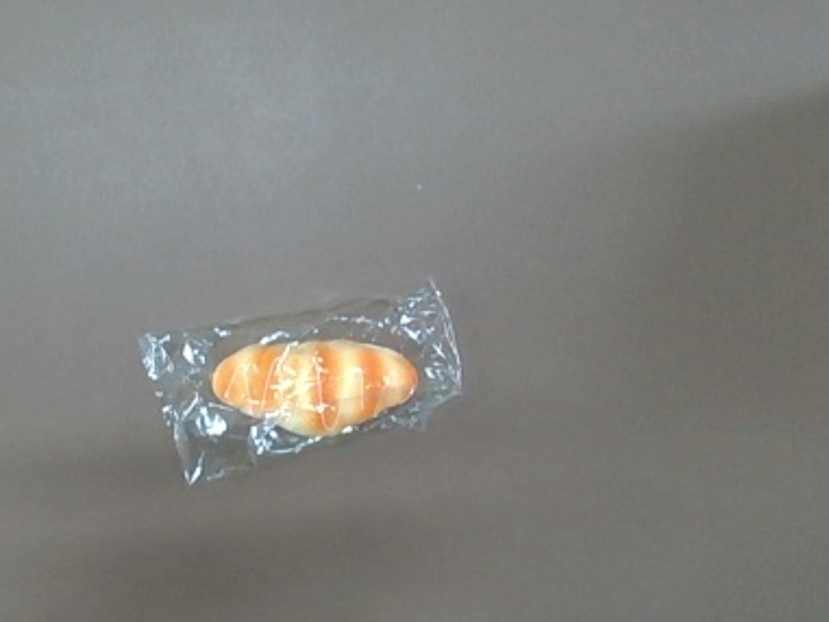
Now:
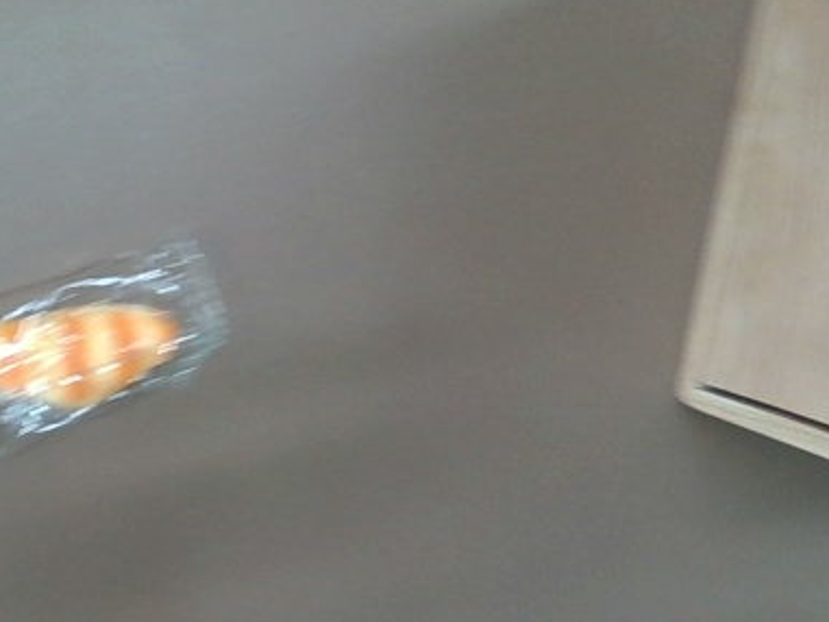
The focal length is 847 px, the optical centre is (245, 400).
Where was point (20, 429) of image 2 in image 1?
[259, 448]
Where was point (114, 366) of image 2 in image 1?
[358, 401]
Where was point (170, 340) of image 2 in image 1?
[412, 383]
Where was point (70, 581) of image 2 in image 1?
[277, 601]
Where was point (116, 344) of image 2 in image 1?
[363, 380]
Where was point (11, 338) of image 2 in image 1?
[265, 361]
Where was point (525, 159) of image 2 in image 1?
[779, 250]
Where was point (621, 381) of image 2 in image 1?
out of view
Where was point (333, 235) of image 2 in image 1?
[578, 302]
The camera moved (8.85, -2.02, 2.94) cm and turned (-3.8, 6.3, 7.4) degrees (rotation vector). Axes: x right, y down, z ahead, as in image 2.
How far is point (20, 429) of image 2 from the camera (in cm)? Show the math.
Same point in image 1: (259, 448)
Lens distortion: small
Without the rotation = (259, 448) rotated by (3.8, -6.3, -7.4) degrees = (168, 396)
Disparity in x = 168 - 20 = 148 px
Pixels from centre = 168 - 245 = -77 px
Depth = (focal length * move right - pixels from centre * move ahead) / disparity = (847 * 8.85 - (-77) * 2.94) / 148 = (7495.95 - (-226.38)) / 148 = 7722.33 / 148 = 52.2 cm
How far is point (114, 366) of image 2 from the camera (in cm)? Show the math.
Same point in image 1: (358, 401)
Lens distortion: small
Without the rotation = (358, 401) rotated by (3.8, -6.3, -7.4) degrees = (260, 337)
Disparity in x = 260 - 114 = 146 px
Pixels from centre = 260 - 245 = 15 px
Depth = (focal length * move right - pixels from centre * move ahead) / disparity = (847 * 8.85 - 15 * 2.94) / 146 = (7495.95 - 44.1) / 146 = 7451.85 / 146 = 51.0 cm
